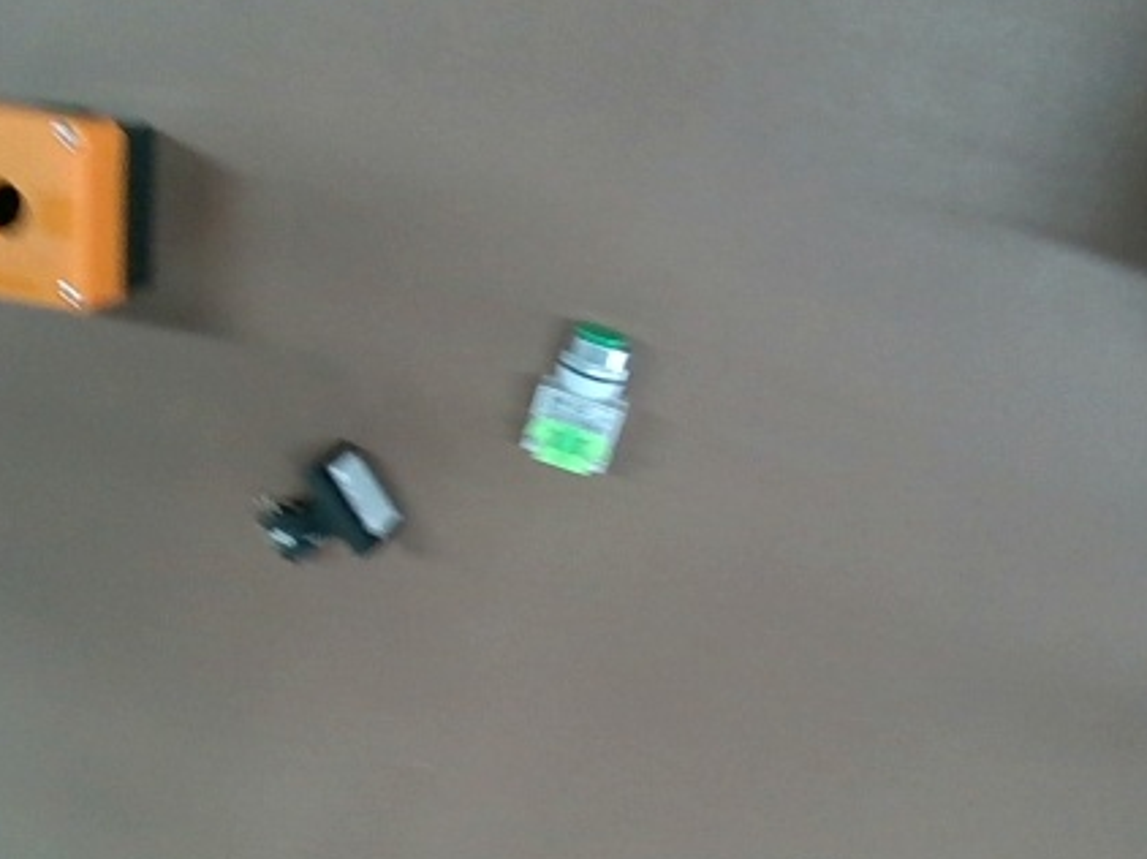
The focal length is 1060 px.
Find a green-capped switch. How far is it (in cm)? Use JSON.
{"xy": [580, 409], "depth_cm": 47.3}
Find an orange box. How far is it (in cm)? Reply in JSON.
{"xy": [31, 210], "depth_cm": 43.0}
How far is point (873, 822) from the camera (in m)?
0.559
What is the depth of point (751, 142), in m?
0.452
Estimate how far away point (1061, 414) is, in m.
0.477
